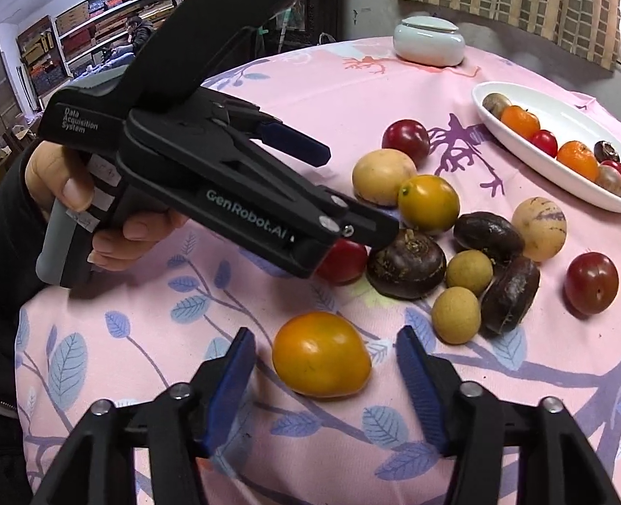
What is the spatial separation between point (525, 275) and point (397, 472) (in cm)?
10.7

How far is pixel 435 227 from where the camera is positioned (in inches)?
6.39

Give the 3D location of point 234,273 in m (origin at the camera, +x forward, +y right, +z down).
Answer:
(0.173, -0.045, 0.012)

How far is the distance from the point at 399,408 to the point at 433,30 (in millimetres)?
549

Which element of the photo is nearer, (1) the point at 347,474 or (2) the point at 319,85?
(1) the point at 347,474

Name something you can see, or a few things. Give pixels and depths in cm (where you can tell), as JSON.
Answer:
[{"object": "red tomato", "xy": [343, 260], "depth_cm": 15.1}, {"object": "cloth", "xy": [571, 375]}, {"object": "plate", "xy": [571, 184], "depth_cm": 16.8}]

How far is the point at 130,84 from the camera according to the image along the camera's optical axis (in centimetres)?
7.4

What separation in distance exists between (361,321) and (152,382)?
0.385ft

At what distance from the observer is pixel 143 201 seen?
129 mm

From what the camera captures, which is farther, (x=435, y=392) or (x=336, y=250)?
(x=336, y=250)

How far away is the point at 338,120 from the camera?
286 millimetres

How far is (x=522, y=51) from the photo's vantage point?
0.66m

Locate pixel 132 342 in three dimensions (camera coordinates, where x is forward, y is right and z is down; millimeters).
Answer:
(146, -106, 52)

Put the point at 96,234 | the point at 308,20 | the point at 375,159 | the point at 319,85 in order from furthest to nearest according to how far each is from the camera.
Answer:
1. the point at 308,20
2. the point at 319,85
3. the point at 375,159
4. the point at 96,234

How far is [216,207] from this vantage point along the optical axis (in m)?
0.09

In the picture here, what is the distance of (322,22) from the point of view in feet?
3.80

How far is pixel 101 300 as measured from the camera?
0.17m

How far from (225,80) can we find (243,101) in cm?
29.3
